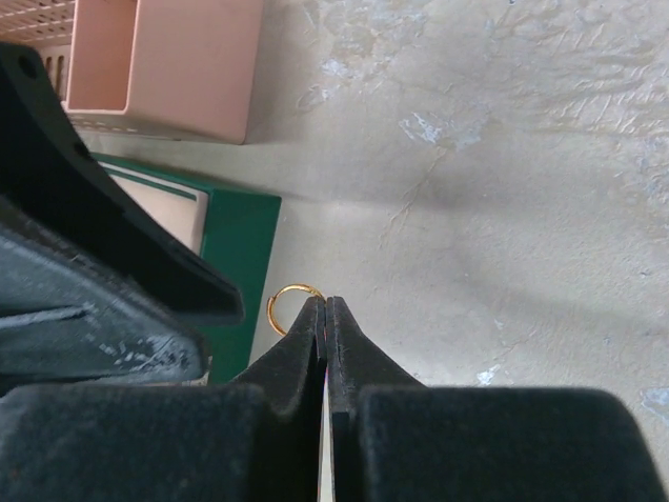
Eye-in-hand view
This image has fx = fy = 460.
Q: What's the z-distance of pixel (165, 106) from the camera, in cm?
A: 25.6 cm.
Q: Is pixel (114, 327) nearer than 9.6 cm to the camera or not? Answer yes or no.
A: No.
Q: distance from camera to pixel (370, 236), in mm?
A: 260 mm.
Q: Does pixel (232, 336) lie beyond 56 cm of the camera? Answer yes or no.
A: No.
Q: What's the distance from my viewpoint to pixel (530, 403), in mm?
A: 33 mm.
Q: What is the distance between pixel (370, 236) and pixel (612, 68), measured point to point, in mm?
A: 137 mm.
